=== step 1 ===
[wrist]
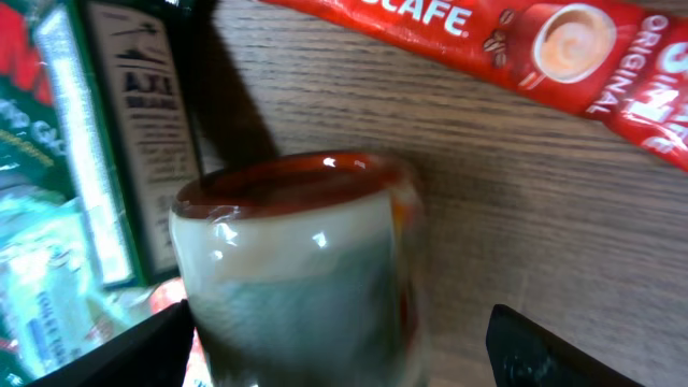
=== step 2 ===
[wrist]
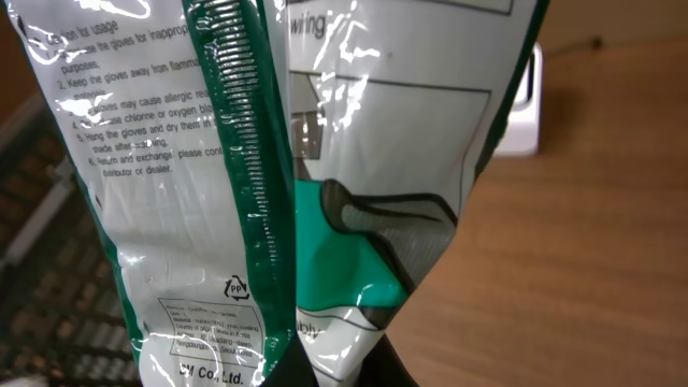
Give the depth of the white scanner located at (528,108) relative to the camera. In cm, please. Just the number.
41.7
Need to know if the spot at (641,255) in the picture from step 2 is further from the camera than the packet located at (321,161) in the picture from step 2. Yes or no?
yes
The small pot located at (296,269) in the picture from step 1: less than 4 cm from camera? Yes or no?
no
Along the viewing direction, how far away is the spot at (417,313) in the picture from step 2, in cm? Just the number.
41.0
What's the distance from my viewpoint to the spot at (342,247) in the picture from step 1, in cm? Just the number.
7.1
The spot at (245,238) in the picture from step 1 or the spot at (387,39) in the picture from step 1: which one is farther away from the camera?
spot at (387,39) in the picture from step 1
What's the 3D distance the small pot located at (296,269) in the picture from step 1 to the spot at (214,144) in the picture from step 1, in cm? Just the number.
8.9
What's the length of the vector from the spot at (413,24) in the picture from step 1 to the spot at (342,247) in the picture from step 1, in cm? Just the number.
6.7
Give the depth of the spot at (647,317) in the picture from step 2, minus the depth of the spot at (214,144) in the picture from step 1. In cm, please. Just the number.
18.1
